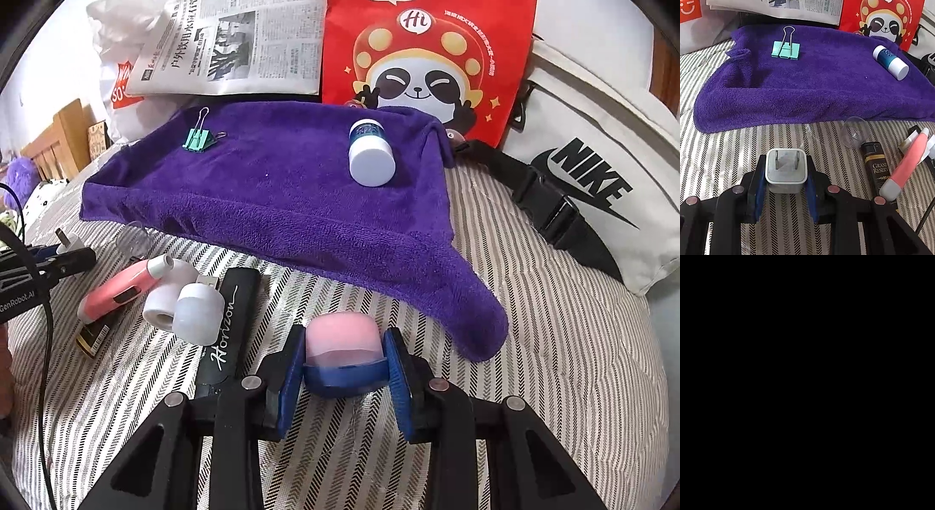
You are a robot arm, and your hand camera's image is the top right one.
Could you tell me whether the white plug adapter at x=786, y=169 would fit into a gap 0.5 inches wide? No
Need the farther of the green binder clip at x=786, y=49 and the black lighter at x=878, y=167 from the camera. green binder clip
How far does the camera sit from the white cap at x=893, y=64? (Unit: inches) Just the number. 8.5
